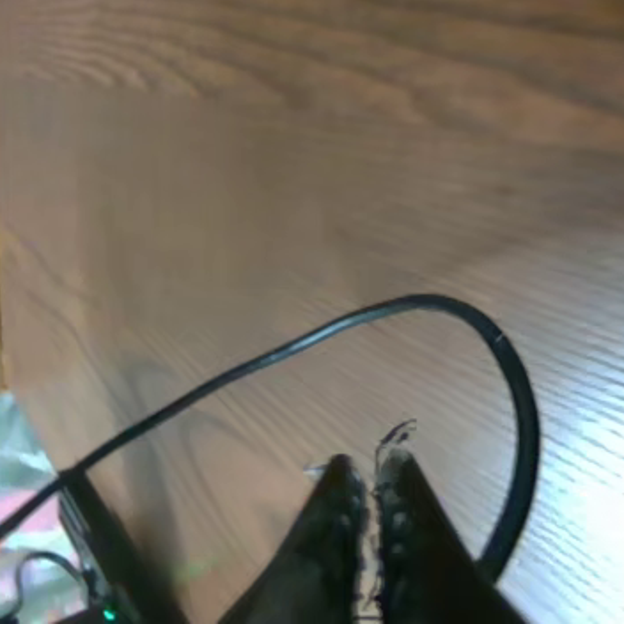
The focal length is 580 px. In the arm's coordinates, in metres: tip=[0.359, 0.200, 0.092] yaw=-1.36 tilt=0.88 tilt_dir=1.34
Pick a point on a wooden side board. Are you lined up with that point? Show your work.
Wooden side board: at (605, 160)
Going straight down, the gripper lands at: (621, 403)
Gap right in the picture ≈ -0.007 m
Gap up in the picture ≈ 0.069 m
Picture right, in the arm's axes = (cos(yaw), sin(yaw)) = (cos(-1.36), sin(-1.36)) = (0.209, -0.978)
Picture up, in the arm's axes = (-sin(yaw), cos(yaw)) = (0.978, 0.209)
Move = gap right × picture right + gap up × picture up = -0.007 × (0.209, -0.978) + 0.069 × (0.978, 0.209) = (0.066, 0.021) m
Goal = tip + move = (0.359, 0.200) + (0.066, 0.021) = (0.425, 0.221) m
Distance to move = √(0.066² + 0.021²) = 0.069 m
Lined up (within 0.02 m)? 0.069 ≥ 0.02, so no
